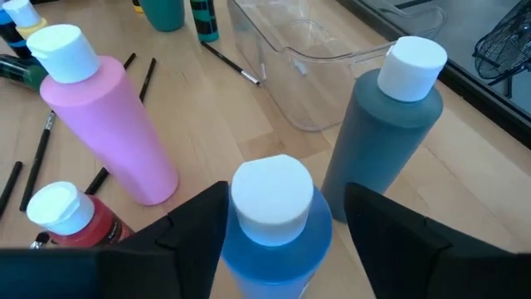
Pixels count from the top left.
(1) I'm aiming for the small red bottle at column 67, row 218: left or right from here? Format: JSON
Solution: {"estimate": "left"}
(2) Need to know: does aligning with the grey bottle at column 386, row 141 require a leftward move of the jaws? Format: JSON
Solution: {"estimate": false}
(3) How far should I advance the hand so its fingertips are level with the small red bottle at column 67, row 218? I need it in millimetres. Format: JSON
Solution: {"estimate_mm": 35}
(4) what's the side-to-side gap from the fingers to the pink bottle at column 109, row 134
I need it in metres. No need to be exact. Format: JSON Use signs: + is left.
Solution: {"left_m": 0.11}
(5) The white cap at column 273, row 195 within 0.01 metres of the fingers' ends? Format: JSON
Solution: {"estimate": false}
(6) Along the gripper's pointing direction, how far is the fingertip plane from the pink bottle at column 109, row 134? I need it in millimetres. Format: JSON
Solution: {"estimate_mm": 73}
